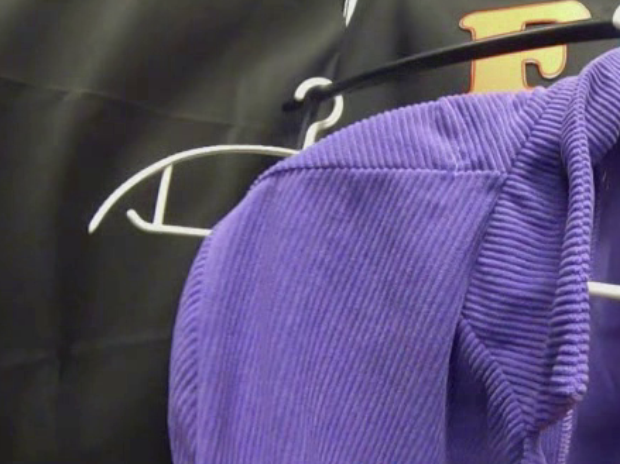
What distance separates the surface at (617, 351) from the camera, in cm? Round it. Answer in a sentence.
From where the picture was taken, the surface at (617, 351) is about 18 centimetres away.
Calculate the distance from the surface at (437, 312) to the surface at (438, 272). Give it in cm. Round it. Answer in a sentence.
The 3D distance between the surface at (437, 312) and the surface at (438, 272) comes to 2 centimetres.
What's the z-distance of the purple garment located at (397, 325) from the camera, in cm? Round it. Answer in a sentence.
The purple garment located at (397, 325) lies at roughly 17 centimetres from the camera.
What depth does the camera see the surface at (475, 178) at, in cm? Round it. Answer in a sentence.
Relative to the camera, the surface at (475, 178) sits at a depth of 17 centimetres.
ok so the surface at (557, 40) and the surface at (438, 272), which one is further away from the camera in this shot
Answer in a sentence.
Given the surface at (557, 40) and the surface at (438, 272), the farther one from the lens is the surface at (557, 40).
